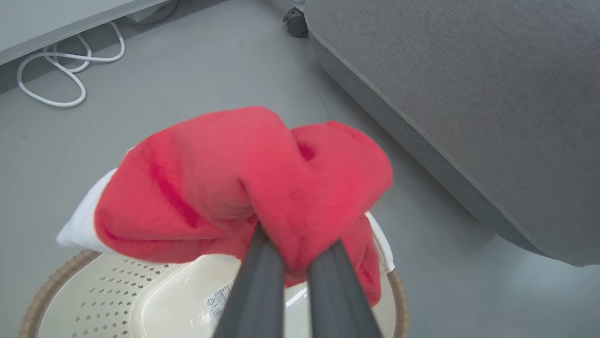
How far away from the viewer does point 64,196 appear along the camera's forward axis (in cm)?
36.6

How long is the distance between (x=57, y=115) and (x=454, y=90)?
612 millimetres

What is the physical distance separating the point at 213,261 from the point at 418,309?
308 mm

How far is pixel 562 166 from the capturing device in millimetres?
238

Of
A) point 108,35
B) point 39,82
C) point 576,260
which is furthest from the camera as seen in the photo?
point 108,35

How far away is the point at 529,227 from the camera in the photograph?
301 millimetres

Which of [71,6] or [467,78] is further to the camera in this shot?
[71,6]

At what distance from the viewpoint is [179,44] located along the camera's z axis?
51.3 centimetres

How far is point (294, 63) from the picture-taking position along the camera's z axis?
540mm

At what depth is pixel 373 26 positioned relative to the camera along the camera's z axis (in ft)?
1.05

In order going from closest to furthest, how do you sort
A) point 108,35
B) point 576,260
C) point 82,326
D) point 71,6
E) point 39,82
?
point 82,326
point 576,260
point 71,6
point 39,82
point 108,35

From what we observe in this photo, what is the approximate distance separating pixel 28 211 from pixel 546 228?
2.279ft

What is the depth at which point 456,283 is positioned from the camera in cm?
39.3

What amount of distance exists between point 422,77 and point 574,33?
139 mm

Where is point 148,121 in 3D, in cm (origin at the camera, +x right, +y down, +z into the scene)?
(-26.7, -8.4, 43.5)

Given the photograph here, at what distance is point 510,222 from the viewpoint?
12.56 inches

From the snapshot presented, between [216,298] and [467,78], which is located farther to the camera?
[216,298]

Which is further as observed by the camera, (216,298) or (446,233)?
(446,233)

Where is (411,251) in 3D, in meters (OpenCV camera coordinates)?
(0.182, 0.133, 0.406)

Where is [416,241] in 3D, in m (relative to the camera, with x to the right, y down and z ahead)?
(0.193, 0.120, 0.413)

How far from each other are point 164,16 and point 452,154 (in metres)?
0.63

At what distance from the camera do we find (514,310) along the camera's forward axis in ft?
1.27

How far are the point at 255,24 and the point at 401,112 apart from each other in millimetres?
414
